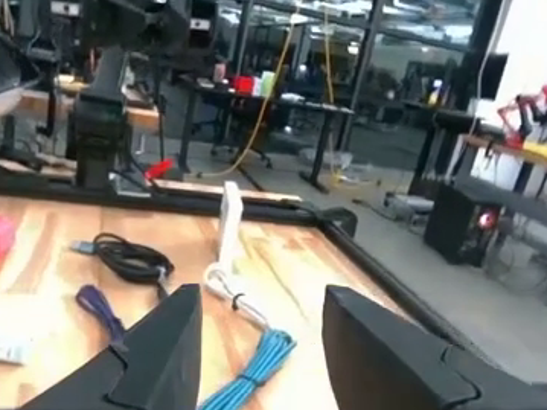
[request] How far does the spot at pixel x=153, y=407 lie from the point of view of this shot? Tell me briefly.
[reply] From the lens, the spot at pixel x=153, y=407 is about 6.1 centimetres away.
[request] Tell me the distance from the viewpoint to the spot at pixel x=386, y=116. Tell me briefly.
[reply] Measured from the camera, the spot at pixel x=386, y=116 is 498.9 centimetres away.
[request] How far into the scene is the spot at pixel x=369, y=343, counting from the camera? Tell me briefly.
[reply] The spot at pixel x=369, y=343 lies at roughly 7.9 centimetres from the camera.
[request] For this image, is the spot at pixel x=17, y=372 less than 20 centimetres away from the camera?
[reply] Nope
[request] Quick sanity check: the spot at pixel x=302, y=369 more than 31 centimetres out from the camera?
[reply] Yep
